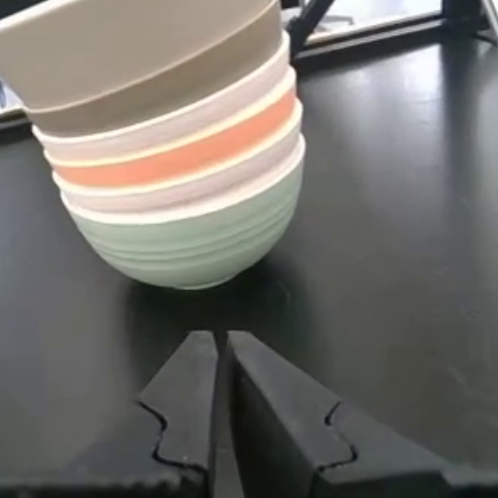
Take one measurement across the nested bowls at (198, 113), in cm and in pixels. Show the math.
True size ~ 13.8 cm
Edge pixels: (53, 175), (295, 73)
Size in the image = sqrt((295 - 53)**2 + (175 - 73)**2) = 263 px
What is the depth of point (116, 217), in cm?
27.4
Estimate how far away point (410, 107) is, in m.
0.517
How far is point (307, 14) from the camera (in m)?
0.677
